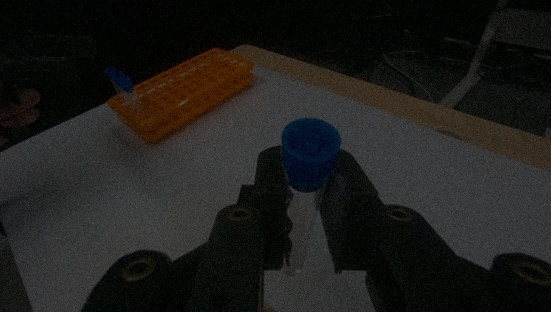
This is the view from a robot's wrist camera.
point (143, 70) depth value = 115.6 centimeters.
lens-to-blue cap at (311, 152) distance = 8.8 centimeters.
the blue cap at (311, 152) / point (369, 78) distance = 176.5 centimeters.
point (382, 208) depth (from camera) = 7.3 centimeters.
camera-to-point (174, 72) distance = 53.6 centimeters.
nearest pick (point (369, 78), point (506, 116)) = Point (506, 116).
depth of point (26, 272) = 31.7 centimeters.
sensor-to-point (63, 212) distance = 37.3 centimeters.
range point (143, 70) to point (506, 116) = 165.3 centimeters.
